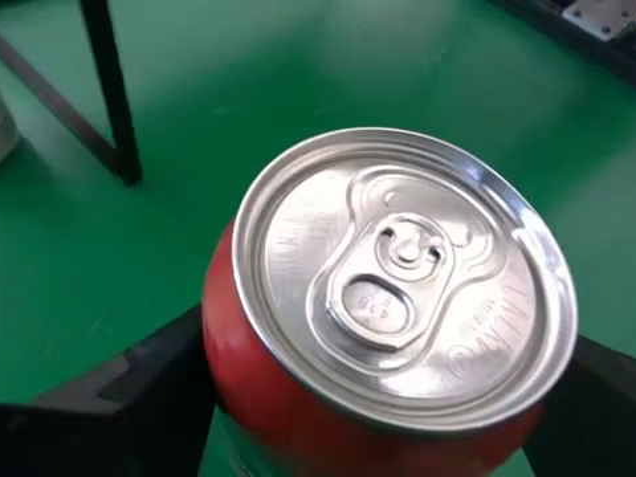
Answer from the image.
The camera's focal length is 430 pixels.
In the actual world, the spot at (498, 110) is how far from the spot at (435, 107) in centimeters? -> Roughly 5.6 centimetres
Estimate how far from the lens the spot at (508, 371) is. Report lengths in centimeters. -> Roughly 6.9 centimetres
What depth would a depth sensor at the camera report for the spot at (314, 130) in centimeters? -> Roughly 28.5 centimetres
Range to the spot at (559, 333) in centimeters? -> Roughly 7.3 centimetres
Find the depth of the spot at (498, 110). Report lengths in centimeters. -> Roughly 33.8 centimetres
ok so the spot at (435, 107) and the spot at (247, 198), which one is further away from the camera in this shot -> The spot at (435, 107)
